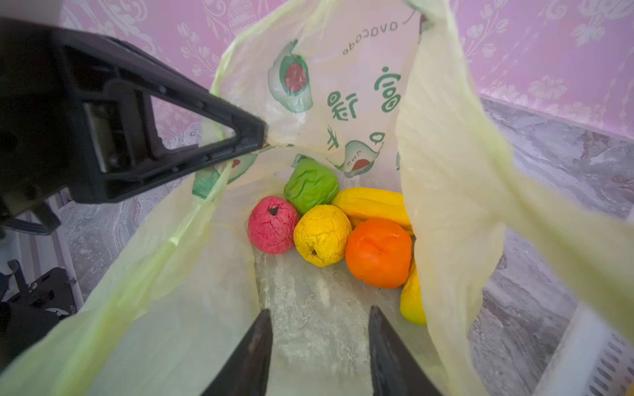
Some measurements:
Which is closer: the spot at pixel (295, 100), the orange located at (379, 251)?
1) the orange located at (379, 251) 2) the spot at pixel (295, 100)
2
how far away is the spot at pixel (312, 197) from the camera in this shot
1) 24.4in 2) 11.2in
2
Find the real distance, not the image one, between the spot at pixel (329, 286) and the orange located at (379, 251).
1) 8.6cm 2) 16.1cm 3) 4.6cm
1
